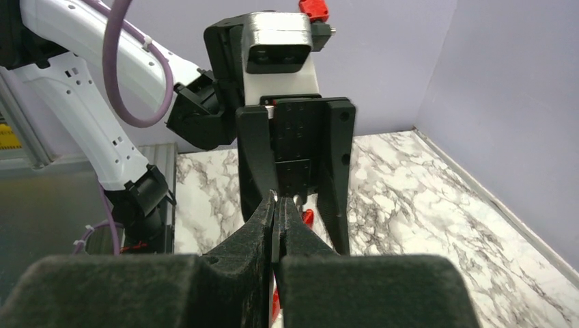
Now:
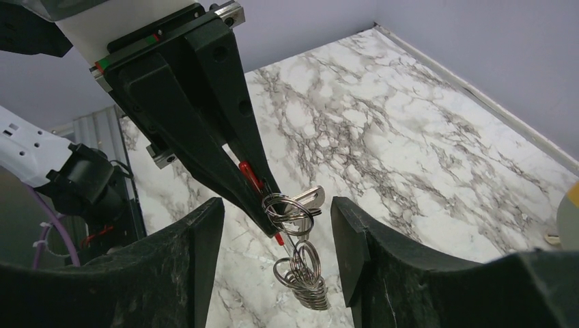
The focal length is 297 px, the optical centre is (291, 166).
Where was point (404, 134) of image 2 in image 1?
[428, 229]
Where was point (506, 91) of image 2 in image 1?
[531, 211]
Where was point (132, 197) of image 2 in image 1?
[169, 223]
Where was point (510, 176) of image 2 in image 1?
[531, 295]
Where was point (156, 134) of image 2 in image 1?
moved
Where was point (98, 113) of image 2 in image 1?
[160, 146]
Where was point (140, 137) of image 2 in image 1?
[191, 173]
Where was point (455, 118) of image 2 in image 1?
[479, 226]
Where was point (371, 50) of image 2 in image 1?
[408, 149]
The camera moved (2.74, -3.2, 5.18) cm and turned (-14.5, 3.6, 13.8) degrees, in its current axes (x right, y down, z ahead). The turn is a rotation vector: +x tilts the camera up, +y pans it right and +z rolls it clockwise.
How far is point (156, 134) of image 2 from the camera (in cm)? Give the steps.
Match in image 1: it moved, so can't triangulate
Estimated depth ~ 18.6 cm
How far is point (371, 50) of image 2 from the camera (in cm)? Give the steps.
Match in image 1: (408, 149)
Lens distortion: small
Corrected for the turn = (408, 149) rotated by (14.5, -3.6, -13.8) degrees = (376, 46)
Parallax in x = 376 - 371 = 5 px, too small to triangulate
Estimated depth ~ 76.2 cm
